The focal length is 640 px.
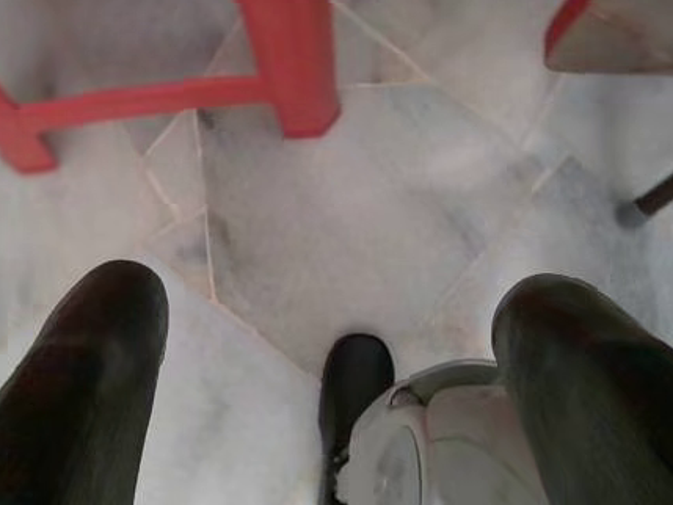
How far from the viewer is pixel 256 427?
2.046 ft

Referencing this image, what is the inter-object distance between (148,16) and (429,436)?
1.814 ft

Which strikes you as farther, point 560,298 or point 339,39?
point 339,39

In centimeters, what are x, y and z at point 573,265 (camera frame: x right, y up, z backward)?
(23.8, -1.4, -65.9)

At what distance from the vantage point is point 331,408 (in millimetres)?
587

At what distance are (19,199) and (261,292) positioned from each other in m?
0.26

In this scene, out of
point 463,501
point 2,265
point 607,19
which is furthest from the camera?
point 2,265

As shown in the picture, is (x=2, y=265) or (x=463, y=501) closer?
(x=463, y=501)

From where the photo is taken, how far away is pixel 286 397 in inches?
24.72

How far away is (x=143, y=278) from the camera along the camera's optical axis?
9.8cm

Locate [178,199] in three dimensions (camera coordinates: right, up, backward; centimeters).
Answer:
(-16.1, 5.3, -63.6)

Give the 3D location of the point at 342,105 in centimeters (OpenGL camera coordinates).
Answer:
(0.5, 14.8, -65.3)

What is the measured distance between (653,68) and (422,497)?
0.950ft

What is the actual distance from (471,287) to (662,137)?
0.25m

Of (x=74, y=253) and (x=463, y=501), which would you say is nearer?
(x=463, y=501)

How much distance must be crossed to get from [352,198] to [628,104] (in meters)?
0.30

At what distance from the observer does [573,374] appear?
0.272 ft

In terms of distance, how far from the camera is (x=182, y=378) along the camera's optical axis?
62.3cm

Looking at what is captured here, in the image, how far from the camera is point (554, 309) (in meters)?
0.09

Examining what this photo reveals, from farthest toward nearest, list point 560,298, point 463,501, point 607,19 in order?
point 607,19
point 463,501
point 560,298

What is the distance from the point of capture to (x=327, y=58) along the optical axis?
52.0cm

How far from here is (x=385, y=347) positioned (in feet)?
2.05

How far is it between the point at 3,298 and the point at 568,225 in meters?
0.58
